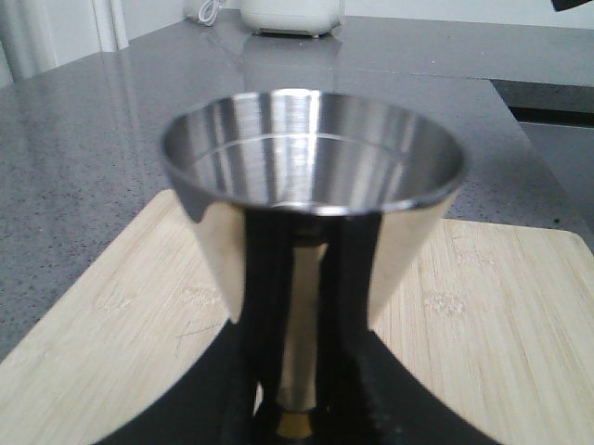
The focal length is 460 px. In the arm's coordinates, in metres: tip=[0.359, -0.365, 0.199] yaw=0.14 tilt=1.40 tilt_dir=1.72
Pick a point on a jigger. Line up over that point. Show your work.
Jigger: at (314, 192)
Going straight down, the gripper lands at: (296, 334)
Offset right in the image ≈ 0.005 m
Offset up in the image ≈ 0.002 m
Image right, in the arm's axes = (cos(yaw), sin(yaw)) = (cos(0.14), sin(0.14)) = (0.990, 0.140)
Image up, in the arm's axes = (-sin(yaw), cos(yaw)) = (-0.140, 0.990)
Move = offset right × image right + offset up × image up = 0.005 × (0.990, 0.140) + 0.002 × (-0.140, 0.990) = (0.005, 0.003) m
New position = tip + move = (0.359, -0.365) + (0.005, 0.003) = (0.364, -0.362) m
Length of the move = √(0.005² + 0.003²) = 0.006 m
Lined up before the move (within 0.02 m)? 0.006 < 0.02, so yes
